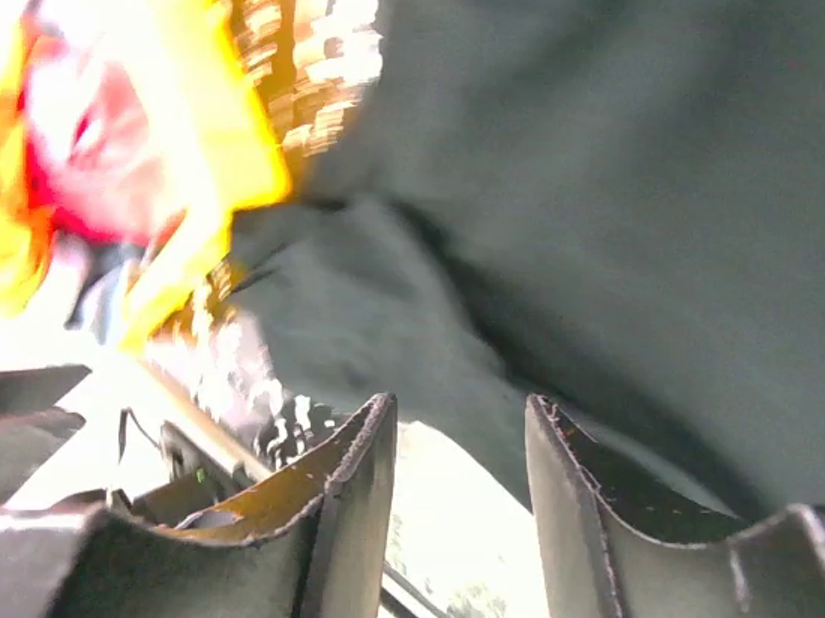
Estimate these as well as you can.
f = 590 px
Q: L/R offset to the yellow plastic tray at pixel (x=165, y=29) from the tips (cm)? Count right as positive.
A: -16.3
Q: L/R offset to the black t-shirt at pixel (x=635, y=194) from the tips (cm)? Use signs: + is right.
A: 6.5
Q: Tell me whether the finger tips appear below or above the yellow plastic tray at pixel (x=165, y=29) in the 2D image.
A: below
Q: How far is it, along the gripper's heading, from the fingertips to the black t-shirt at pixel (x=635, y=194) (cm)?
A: 9.7
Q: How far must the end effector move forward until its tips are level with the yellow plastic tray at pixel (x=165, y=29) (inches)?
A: 9.9
